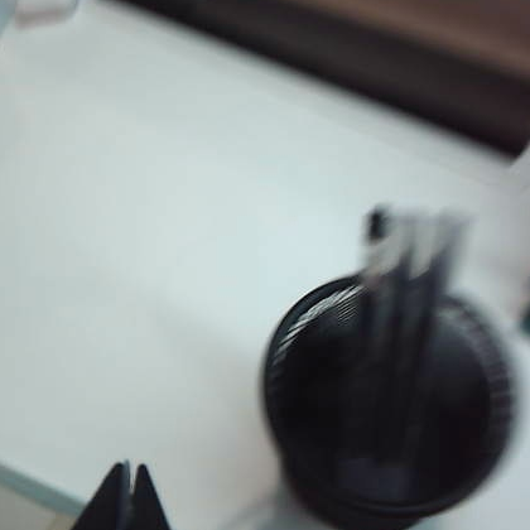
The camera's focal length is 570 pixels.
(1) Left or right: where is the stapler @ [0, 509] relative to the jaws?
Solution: left
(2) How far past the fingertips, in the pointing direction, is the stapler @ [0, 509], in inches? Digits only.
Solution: 4.3
